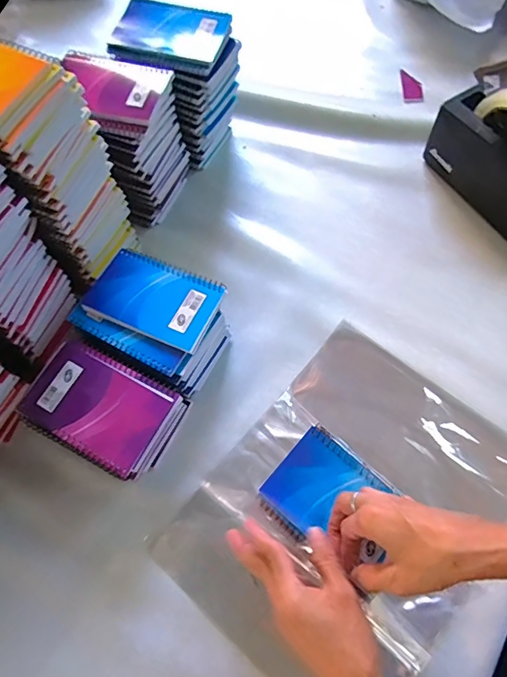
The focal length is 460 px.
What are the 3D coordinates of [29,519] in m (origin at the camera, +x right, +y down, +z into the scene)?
(-0.233, 0.187, 0.486)

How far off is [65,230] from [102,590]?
354mm

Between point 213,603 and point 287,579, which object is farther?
point 213,603

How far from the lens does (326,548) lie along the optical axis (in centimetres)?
38.4

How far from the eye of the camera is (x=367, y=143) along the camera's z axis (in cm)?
67.9

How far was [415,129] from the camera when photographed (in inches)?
26.18

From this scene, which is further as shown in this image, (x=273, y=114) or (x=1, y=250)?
(x=273, y=114)

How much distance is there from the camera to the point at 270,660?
420 mm

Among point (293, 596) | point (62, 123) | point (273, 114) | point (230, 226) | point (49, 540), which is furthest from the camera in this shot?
point (273, 114)

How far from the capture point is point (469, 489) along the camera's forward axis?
465 millimetres

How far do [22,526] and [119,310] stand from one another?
24.4 centimetres

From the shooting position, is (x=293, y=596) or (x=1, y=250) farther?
(x=1, y=250)

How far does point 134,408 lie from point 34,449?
0.153 metres

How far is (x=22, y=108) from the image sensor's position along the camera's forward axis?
364mm

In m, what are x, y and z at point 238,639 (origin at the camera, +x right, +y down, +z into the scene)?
(-0.014, 0.278, 0.431)

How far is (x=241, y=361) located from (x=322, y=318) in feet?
0.360

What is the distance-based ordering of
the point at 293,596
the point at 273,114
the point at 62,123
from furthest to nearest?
the point at 273,114 > the point at 62,123 > the point at 293,596

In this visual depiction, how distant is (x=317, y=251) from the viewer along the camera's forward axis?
596 millimetres

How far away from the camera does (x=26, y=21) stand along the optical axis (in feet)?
2.701

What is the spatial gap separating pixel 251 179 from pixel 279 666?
0.576 meters

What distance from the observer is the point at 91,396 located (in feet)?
1.497

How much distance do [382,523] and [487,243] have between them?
426 mm

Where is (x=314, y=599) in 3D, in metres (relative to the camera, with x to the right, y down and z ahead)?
(0.047, 0.198, 0.352)
